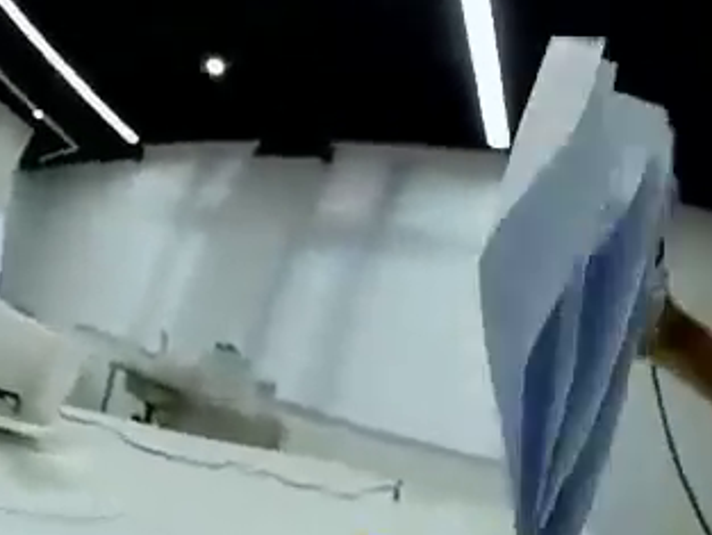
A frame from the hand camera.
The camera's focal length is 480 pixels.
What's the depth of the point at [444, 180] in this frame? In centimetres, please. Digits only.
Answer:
297.5
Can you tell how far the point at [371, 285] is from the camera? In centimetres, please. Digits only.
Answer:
282.1
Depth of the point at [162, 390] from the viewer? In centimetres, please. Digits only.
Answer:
259.7
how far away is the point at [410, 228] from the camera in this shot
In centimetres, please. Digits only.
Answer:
290.0
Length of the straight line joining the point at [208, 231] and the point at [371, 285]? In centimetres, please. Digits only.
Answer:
149.2
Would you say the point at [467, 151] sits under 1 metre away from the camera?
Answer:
No
